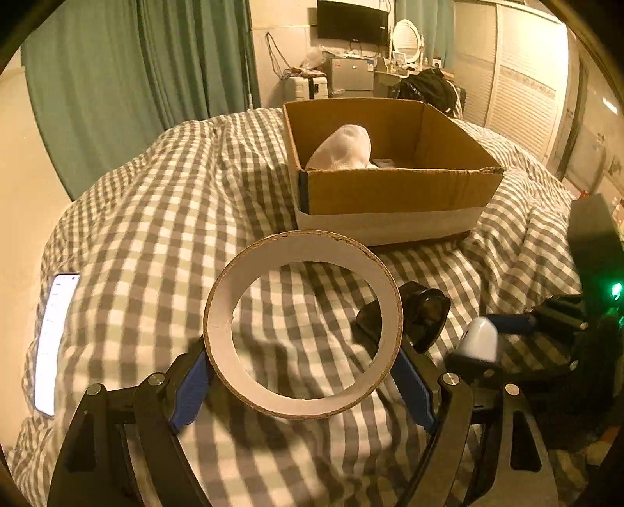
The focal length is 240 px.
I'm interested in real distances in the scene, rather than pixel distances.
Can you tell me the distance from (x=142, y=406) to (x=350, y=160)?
0.25m

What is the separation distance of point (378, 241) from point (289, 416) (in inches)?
7.45

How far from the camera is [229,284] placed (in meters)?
0.10

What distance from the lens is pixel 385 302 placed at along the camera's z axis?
10.3 centimetres

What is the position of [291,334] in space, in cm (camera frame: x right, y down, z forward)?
(-0.8, 5.0, 17.3)

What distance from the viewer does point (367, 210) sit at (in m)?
0.19

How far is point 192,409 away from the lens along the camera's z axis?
6.9 centimetres

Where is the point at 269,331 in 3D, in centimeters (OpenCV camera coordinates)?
(-2.4, 4.6, 16.6)

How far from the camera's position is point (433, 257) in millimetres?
238

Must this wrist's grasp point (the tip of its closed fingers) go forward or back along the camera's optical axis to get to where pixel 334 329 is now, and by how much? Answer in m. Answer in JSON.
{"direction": "forward", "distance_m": 0.068}

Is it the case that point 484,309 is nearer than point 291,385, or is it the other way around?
point 291,385

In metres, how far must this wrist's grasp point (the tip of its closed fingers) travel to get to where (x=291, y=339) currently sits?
0.04

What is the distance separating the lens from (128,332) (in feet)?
0.32

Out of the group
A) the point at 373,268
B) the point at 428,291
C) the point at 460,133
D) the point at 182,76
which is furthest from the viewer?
the point at 182,76

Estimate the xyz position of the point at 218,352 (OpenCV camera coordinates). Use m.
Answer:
(-0.035, 0.036, 0.092)

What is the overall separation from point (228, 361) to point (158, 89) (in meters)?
2.31

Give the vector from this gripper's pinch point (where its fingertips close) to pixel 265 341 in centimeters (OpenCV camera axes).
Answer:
(-2.5, 1.5, 2.5)

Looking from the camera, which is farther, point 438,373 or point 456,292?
point 456,292

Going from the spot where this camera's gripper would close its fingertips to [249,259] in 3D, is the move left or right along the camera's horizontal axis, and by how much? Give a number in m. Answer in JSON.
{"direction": "left", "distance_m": 0.023}

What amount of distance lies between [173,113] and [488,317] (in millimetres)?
2434

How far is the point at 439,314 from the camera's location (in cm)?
16.5

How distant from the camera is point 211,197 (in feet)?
0.72

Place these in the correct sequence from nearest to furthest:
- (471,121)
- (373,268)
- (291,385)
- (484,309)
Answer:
1. (373,268)
2. (291,385)
3. (484,309)
4. (471,121)

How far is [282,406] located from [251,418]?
33 mm

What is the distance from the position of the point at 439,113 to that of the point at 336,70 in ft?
5.88

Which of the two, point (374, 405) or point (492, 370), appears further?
point (374, 405)

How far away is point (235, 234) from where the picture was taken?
0.20m
